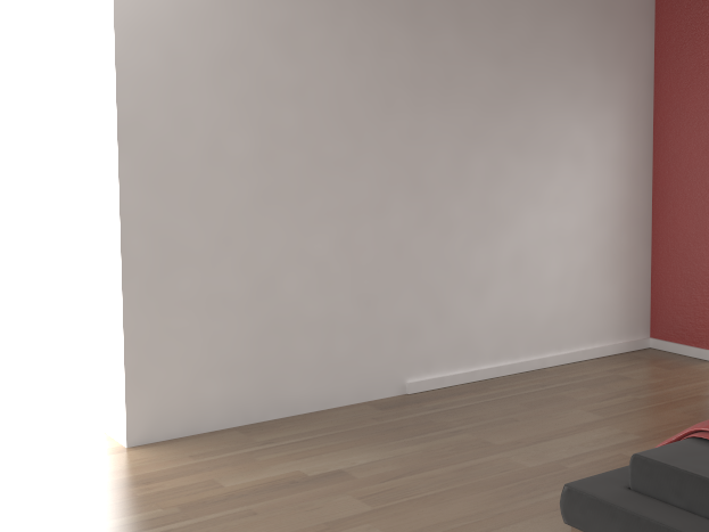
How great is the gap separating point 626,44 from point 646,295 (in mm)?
1581

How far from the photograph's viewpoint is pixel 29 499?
4.00 m

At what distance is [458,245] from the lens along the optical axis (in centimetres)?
545

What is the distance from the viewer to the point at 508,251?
5.65 meters

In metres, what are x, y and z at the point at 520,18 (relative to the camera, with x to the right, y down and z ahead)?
(0.92, -1.38, 5.52)

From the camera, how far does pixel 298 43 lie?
4815 millimetres

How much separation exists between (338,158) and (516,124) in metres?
1.17

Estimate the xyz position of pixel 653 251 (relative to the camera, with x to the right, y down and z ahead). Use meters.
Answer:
(1.89, -0.09, 6.27)

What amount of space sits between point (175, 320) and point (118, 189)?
646mm

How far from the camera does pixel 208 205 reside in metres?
4.67

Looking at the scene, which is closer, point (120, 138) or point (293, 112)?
point (120, 138)

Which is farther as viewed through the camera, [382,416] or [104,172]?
[382,416]

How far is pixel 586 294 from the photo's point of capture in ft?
19.7

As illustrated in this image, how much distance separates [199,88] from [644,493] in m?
2.60

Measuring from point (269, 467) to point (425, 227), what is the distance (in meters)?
1.64

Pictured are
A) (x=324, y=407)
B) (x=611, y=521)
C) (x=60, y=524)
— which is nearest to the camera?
(x=611, y=521)

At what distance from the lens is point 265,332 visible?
4.89 m

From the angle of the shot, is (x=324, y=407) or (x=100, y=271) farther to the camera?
(x=324, y=407)

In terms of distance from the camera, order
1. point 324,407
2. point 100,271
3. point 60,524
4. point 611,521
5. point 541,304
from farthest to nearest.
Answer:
point 541,304 → point 324,407 → point 100,271 → point 60,524 → point 611,521

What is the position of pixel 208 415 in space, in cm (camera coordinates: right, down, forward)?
(-67, 69, 478)

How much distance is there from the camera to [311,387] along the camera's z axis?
5062 millimetres

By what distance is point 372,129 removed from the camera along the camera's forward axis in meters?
5.09

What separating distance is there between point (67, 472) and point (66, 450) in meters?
0.30
